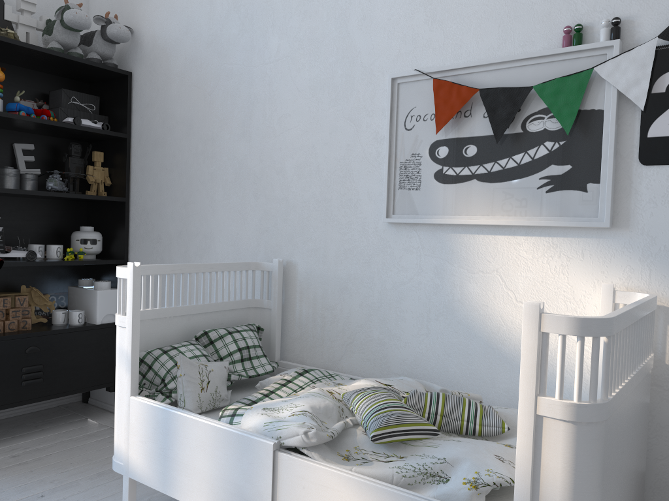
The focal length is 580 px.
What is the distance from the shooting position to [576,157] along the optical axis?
1583 millimetres

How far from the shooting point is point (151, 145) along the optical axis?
272 cm

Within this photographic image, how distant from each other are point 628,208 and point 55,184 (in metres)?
2.26

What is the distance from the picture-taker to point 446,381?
184cm

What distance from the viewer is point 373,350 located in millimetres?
2005

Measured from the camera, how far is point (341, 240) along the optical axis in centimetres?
208

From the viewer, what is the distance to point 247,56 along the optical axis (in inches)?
92.2

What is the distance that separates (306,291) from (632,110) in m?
1.22

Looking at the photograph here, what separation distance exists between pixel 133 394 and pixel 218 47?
149 cm

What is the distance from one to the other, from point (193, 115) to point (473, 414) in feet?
5.87

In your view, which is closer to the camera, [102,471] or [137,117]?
[102,471]

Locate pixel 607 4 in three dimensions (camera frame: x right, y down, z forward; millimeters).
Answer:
(732, -675, 1555)

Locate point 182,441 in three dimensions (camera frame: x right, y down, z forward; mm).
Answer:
(-408, 500, 1555)

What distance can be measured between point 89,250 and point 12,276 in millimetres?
366

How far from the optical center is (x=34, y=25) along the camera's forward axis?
265 cm

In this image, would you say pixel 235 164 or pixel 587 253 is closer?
pixel 587 253

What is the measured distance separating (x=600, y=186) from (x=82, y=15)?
2.20 m

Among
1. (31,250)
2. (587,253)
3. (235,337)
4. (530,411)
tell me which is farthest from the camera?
(31,250)

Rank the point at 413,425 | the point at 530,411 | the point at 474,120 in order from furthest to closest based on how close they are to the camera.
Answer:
the point at 474,120 > the point at 413,425 > the point at 530,411

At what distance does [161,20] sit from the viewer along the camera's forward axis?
8.74 ft

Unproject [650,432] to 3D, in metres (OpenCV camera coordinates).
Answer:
(0.82, 0.46, 1.51)

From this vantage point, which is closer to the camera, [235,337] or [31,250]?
[235,337]

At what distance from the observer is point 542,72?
1.63m
